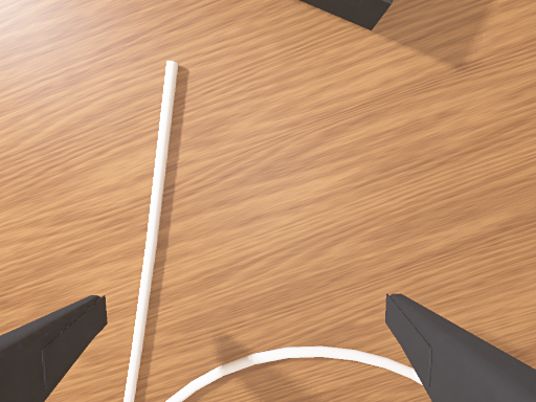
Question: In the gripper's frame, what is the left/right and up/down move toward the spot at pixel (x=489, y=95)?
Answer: right: 0.10 m, up: 0.08 m

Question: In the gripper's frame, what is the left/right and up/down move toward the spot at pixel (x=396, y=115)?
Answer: right: 0.06 m, up: 0.07 m

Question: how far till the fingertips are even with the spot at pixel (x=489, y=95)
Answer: 0.03 m

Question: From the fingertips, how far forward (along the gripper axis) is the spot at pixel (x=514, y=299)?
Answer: 0.03 m

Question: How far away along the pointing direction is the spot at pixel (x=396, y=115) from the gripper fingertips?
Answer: 0.03 m

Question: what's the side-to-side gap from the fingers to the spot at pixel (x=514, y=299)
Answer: right: 0.12 m

